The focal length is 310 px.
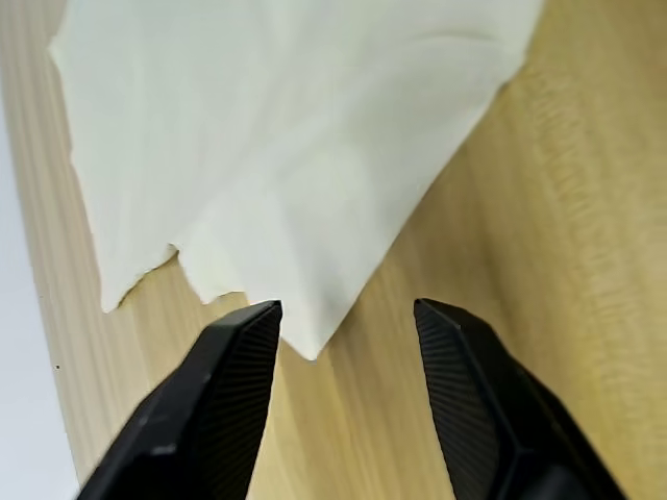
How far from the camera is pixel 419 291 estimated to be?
4.74 inches

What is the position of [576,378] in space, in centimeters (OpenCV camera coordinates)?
(7.5, 3.4, 9.9)

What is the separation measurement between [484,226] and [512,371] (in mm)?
61

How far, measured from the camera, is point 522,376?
2.35 inches

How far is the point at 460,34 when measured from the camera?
0.361 feet

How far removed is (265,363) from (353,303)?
62 millimetres

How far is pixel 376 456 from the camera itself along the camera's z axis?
0.455 feet

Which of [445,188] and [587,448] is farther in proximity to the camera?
[445,188]

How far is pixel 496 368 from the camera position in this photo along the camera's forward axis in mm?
60

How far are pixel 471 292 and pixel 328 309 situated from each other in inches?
2.33

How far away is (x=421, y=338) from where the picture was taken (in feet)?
0.28

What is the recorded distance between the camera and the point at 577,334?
9.8 cm

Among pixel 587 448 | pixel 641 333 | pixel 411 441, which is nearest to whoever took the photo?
pixel 587 448

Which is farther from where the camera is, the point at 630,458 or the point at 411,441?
the point at 411,441

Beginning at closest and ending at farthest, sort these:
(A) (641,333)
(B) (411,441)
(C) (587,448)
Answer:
(C) (587,448) → (A) (641,333) → (B) (411,441)

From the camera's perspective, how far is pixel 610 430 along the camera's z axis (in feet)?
0.31

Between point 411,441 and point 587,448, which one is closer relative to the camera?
point 587,448

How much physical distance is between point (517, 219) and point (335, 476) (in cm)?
13.9

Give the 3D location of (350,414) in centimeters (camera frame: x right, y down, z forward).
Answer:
(0.6, 6.6, 14.5)

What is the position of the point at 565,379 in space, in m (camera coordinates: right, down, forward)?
(0.072, 0.035, 0.101)

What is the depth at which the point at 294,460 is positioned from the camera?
0.17 meters

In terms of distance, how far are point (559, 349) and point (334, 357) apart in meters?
0.09
